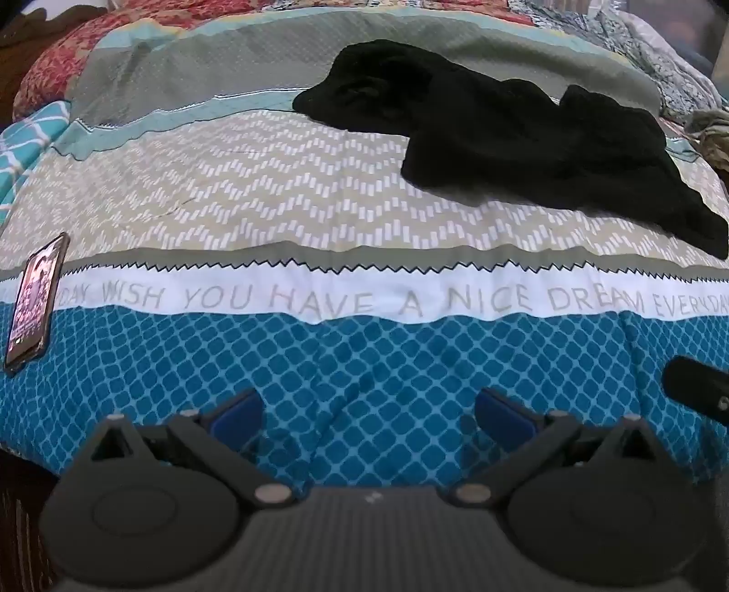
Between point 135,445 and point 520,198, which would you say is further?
point 520,198

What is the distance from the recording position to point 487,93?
288 millimetres

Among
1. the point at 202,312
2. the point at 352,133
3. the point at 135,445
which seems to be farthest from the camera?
the point at 352,133

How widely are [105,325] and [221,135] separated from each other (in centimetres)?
27.0

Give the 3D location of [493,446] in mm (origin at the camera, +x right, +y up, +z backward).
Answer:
(58, -65, -150)

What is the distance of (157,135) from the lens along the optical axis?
370 millimetres

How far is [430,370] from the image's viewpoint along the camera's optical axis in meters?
0.18

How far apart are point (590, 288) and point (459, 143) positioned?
0.16 m

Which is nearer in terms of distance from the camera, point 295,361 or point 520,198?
point 295,361

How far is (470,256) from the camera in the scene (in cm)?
22.8

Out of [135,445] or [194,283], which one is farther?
[194,283]

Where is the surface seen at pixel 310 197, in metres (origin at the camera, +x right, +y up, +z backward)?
(-0.052, 0.095, -0.266)

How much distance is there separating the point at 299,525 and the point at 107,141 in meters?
0.66

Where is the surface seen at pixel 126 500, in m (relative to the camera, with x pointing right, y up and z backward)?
(-0.049, -0.038, -0.046)

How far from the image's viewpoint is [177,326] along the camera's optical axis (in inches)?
7.59

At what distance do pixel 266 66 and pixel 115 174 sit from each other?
1.072 feet

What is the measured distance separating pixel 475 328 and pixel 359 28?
57.9 cm

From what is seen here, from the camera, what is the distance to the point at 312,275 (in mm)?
219

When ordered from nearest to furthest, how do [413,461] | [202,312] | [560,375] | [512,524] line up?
[512,524], [413,461], [560,375], [202,312]

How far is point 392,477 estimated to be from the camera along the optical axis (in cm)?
14.5

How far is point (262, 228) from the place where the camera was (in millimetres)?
245

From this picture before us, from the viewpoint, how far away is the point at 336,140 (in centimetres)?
32.1

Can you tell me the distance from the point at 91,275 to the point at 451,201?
1.033 feet
